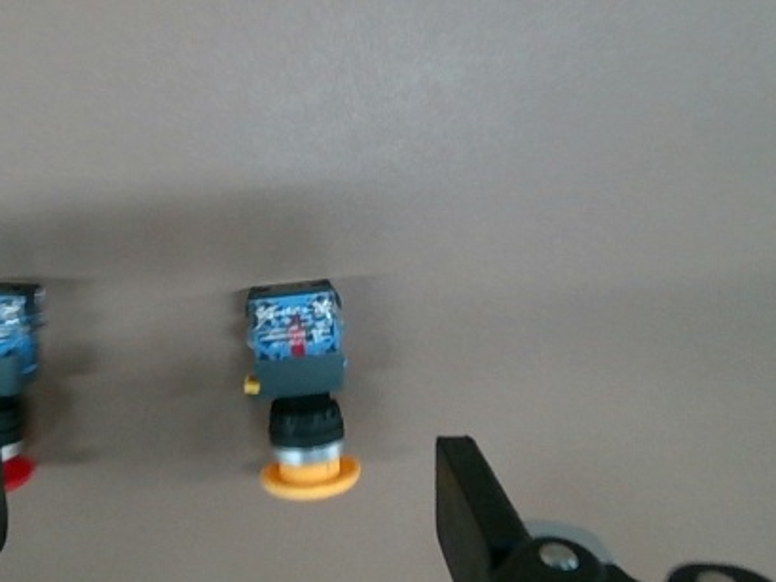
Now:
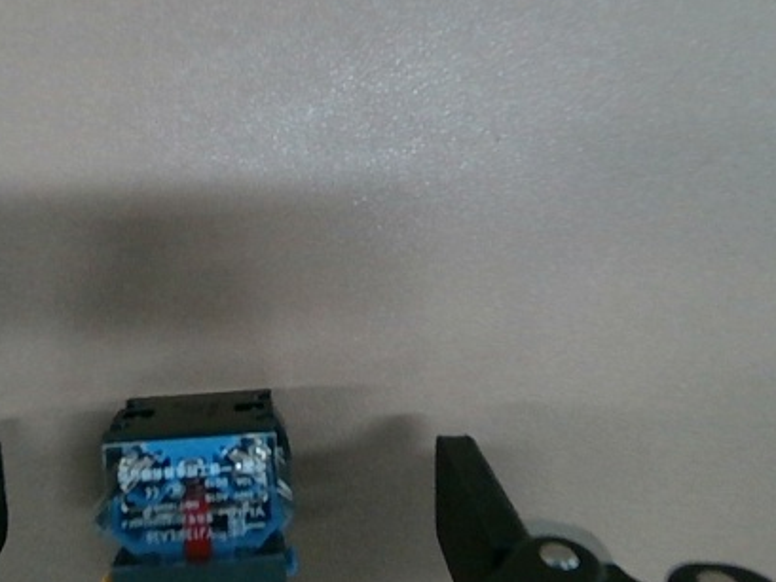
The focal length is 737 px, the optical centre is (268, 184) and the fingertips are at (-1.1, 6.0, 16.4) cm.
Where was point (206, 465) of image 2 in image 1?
[301, 308]
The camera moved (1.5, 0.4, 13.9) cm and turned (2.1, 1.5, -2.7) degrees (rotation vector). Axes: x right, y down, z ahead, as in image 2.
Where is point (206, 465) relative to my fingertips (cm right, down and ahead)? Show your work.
In image 1: (301, 308)
Lens distortion: small
Corrected for the turn = (301, 308) rotated by (-2.1, -1.5, 2.7) degrees = (275, 337)
Disparity in y = 337 - 465 = -128 px
Pixels from centre = 337 - 184 = 153 px
Depth = (focal length * move down - pixels from centre * move ahead) / disparity = (737 * 0.4 - 153 * 13.9) / (-128) = (294.8 - 2126.7) / (-128) = -1831.9 / (-128) = 14.3 cm
Right of the camera = (x - centre x) * depth / focal length = (206 - 268) * 14.3 / 737 = -1.2 cm
Down from the camera = (y - centre y) * depth / focal length = (465 - 184) * 14.3 / 737 = 5.5 cm
From the fingertips = (right, down, depth) - fingertips = (-1.2, 5.5, 14.3) - (-1.1, 6.0, 16.4) = (-0.1, -0.5, -2.1) cm
Between the fingers? yes
